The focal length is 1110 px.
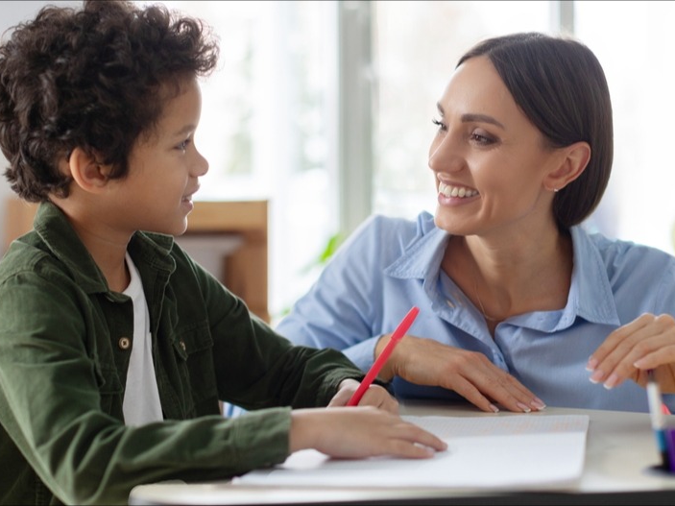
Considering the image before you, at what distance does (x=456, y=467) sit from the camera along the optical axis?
1.11 m

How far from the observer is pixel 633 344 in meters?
1.38

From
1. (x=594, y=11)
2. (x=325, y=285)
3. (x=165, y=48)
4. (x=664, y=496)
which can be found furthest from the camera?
(x=594, y=11)

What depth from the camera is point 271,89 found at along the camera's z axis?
4166mm

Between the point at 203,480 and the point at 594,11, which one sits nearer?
the point at 203,480

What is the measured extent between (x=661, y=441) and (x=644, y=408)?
0.57 m

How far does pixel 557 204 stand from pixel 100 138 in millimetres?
792

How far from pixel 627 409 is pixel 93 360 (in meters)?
0.82

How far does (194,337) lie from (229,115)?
2687mm

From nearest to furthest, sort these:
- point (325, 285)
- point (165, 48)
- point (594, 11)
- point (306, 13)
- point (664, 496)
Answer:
point (664, 496)
point (165, 48)
point (325, 285)
point (306, 13)
point (594, 11)

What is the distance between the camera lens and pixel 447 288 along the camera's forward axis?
5.82 ft

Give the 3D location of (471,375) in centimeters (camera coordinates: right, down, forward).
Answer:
(19, 17, 153)

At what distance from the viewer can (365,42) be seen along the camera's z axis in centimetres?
419

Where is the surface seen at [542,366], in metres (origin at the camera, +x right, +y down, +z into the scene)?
(0.31, 0.17, 1.67)

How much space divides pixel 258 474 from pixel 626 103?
4340mm

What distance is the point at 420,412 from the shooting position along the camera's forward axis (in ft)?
4.96

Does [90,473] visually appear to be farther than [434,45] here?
No

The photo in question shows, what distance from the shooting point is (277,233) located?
408 cm

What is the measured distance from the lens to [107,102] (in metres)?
1.32

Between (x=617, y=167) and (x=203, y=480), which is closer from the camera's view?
(x=203, y=480)

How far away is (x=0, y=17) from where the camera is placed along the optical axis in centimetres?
283

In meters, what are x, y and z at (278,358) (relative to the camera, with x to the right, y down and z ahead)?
(-0.09, 0.15, 1.63)

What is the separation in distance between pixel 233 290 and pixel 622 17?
261cm
